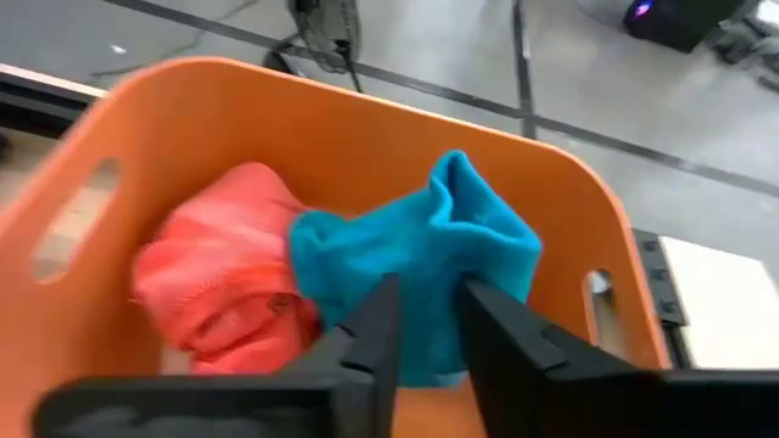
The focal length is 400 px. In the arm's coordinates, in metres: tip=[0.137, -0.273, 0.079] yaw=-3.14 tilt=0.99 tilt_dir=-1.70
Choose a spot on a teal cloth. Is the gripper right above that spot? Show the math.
Teal cloth: at (420, 274)
Where the gripper would land: (434, 287)
Offset right in the image ≈ -0.006 m
Offset up in the image ≈ 0.000 m
Image right, in the arm's axes = (cos(yaw), sin(yaw)) = (cos(-3.14), sin(-3.14)) = (-1.000, -0.002)
Image up, in the arm's axes = (-sin(yaw), cos(yaw)) = (0.002, -1.000)
Move = offset right × image right + offset up × image up = -0.006 × (-1.000, -0.002) + 0.000 × (0.002, -1.000) = (0.006, 0.000) m
Goal = tip + move = (0.137, -0.273) + (0.006, 0.000) = (0.143, -0.273) m
Distance to move = √(0.006² + 0.000²) = 0.006 m
Lined up (within 0.02 m)? 0.006 < 0.02, so yes
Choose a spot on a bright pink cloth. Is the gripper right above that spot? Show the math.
Bright pink cloth: at (217, 286)
Where the gripper would land: (434, 287)
Offset right in the image ≈ -0.068 m
Offset up in the image ≈ 0.014 m
Image right, in the arm's axes = (cos(yaw), sin(yaw)) = (cos(-3.14), sin(-3.14)) = (-1.000, -0.002)
Image up, in the arm's axes = (-sin(yaw), cos(yaw)) = (0.002, -1.000)
Move = offset right × image right + offset up × image up = -0.068 × (-1.000, -0.002) + 0.014 × (0.002, -1.000) = (0.068, -0.014) m
Goal = tip + move = (0.137, -0.273) + (0.068, -0.014) = (0.205, -0.287) m
Distance to move = √(0.068² + (-0.014)²) = 0.069 m
Lined up (within 0.02 m)? 0.069 ≥ 0.02, so no
